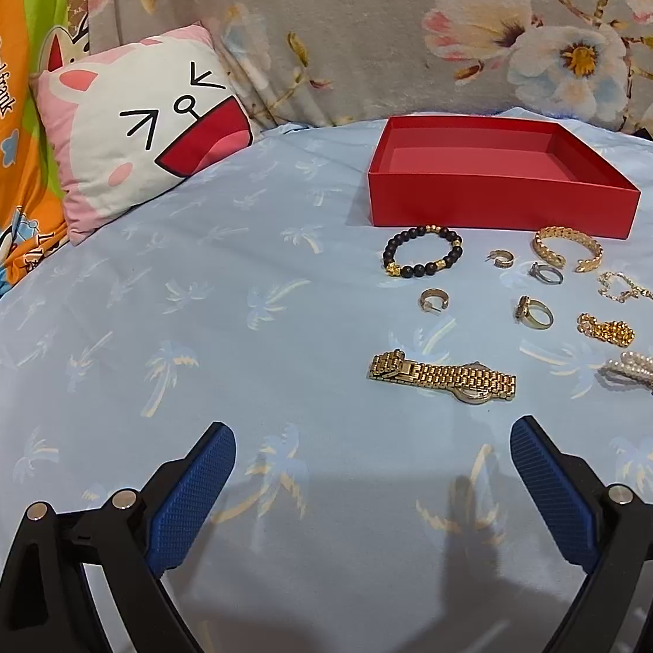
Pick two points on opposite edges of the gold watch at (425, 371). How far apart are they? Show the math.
Real size ≈ 7.3 cm
Edges: (373, 358), (515, 394)
Apparent size = √((515 − 373)² + (394 − 358)²) = 146 px
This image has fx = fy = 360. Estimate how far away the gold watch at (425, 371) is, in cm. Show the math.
Distance = focal length × real size ÷ apparent size = 360 × 7.3 ÷ 146 = 18.0 cm
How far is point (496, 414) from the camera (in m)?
0.16
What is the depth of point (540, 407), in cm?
15.5
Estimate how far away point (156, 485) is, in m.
0.07
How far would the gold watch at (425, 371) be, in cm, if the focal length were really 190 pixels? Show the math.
Distance = focal length × real size ÷ apparent size = 190 × 7.3 ÷ 146 = 9.5 cm
